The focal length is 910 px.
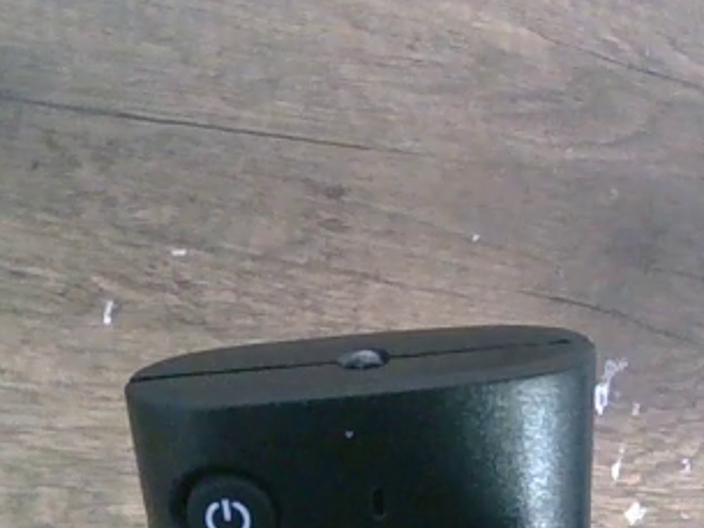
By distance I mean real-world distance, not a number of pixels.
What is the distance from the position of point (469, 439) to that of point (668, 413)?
267 mm

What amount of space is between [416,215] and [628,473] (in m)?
0.118

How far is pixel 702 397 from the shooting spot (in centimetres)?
32.6

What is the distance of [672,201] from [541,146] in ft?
0.210

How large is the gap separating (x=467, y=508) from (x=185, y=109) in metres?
0.187

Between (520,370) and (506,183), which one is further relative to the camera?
(506,183)

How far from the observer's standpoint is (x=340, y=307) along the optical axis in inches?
10.09

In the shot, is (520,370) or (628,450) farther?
(628,450)

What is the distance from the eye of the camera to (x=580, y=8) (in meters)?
0.322

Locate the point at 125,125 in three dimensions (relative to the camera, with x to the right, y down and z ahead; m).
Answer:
(-0.057, -0.034, 0.234)

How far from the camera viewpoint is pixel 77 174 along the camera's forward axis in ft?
0.742

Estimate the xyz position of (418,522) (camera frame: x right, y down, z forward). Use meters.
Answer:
(0.006, 0.021, 0.073)

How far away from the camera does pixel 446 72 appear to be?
28.8 centimetres

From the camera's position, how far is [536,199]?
0.299 meters

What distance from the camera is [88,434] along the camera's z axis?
8.53 inches

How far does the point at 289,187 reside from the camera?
25.5cm

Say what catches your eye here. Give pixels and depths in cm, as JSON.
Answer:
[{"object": "remote", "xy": [377, 496], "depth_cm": 7.3}]

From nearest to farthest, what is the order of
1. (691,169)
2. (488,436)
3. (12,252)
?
1. (488,436)
2. (12,252)
3. (691,169)
